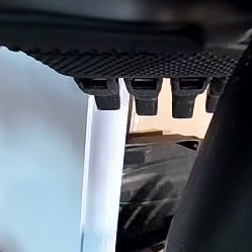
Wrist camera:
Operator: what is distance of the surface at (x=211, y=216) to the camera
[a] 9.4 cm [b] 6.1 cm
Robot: [b] 6.1 cm
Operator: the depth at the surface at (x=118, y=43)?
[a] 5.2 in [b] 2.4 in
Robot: [b] 2.4 in
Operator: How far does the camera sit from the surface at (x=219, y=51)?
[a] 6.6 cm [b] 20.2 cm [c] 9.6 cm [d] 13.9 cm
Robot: [a] 6.6 cm
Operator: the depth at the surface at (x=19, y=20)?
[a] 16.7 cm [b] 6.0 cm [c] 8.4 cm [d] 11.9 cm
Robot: [b] 6.0 cm
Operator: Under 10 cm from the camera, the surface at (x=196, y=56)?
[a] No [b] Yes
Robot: [b] Yes
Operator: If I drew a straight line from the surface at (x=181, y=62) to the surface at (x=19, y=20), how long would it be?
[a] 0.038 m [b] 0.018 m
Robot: [a] 0.038 m
